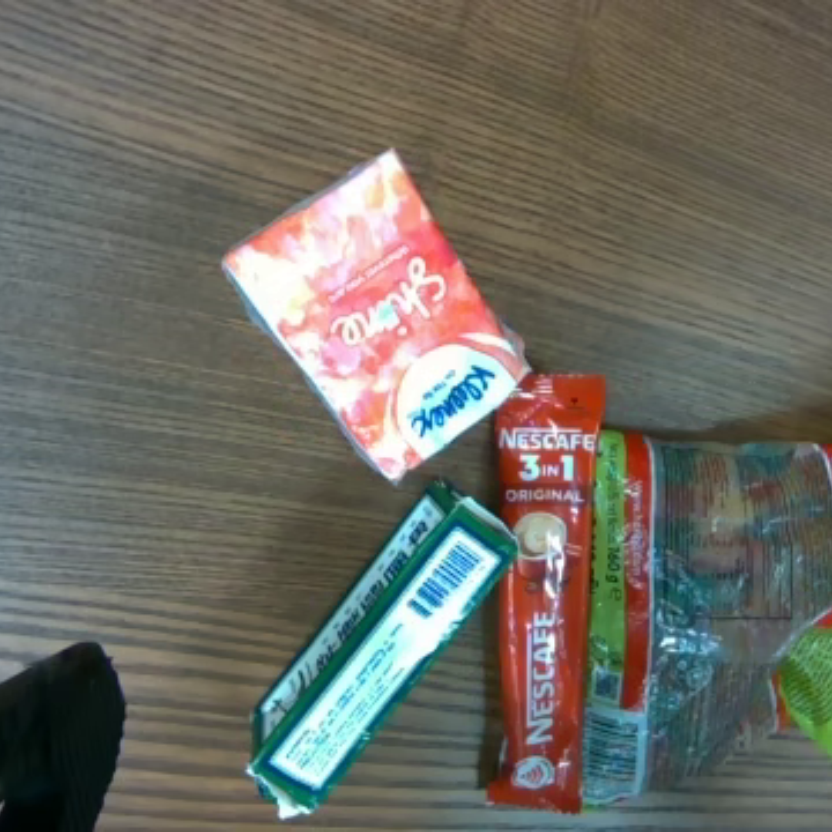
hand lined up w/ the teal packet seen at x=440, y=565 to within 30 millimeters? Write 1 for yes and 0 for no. 0
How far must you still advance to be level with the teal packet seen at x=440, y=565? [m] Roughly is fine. 0.10 meters
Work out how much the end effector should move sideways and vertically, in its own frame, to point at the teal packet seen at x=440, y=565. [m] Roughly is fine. left by 0.02 meters; down by 0.06 meters
